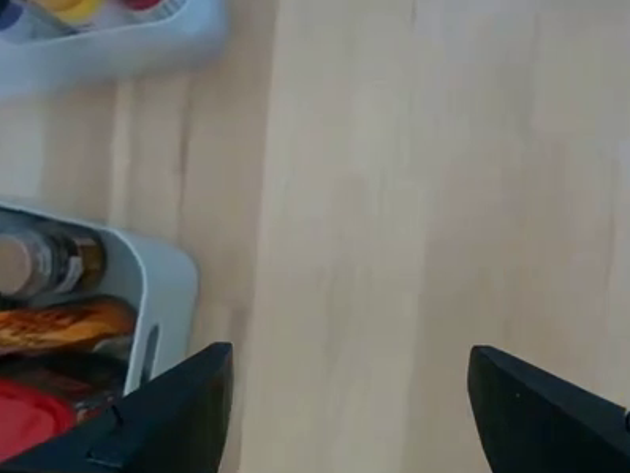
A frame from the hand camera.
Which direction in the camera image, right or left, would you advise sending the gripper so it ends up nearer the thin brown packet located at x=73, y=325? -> left
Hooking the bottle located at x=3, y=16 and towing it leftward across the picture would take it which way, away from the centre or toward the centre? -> away from the centre
